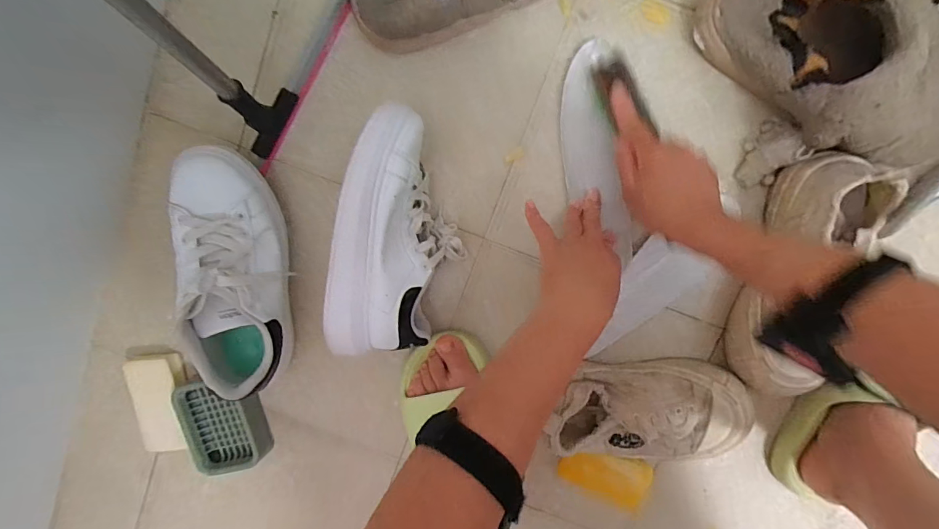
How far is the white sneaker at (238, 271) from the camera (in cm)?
45.7
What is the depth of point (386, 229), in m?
0.393
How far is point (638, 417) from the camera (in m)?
0.434
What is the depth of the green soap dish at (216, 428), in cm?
53.4
